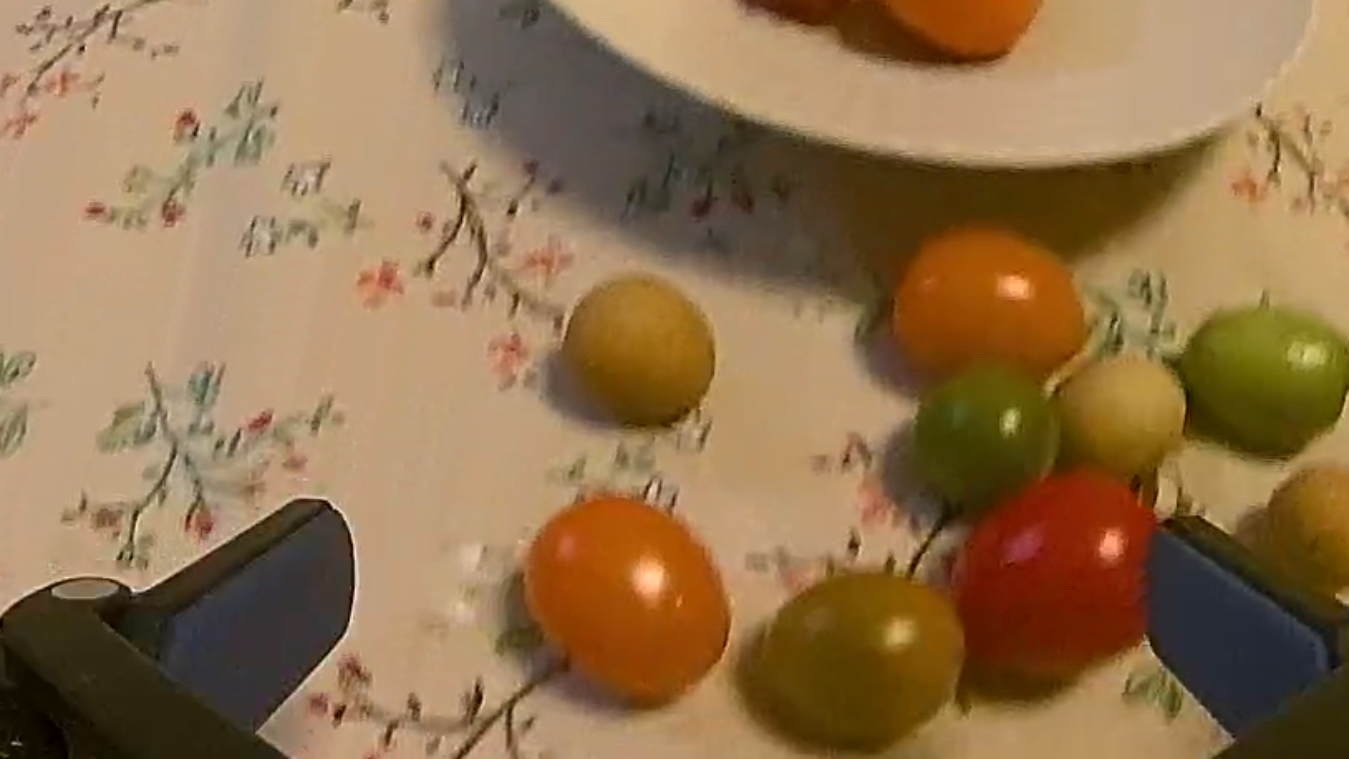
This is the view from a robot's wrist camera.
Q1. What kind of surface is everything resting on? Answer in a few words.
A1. A pale cloth with a floral print

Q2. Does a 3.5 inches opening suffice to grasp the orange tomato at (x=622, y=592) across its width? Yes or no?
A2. yes

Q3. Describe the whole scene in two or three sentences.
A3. Small round and oval items in orange, red, green and tan, several of them shiny like tomatoes, are scattered on a pale flower-patterned cloth. Part of a white plate holding more orange and reddish items shows at the top. Two dark gripper fingers with bluish inner pads reach in from the lower corners.

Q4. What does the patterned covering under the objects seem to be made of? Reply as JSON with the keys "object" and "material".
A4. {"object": "patterned covering", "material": "fabric"}

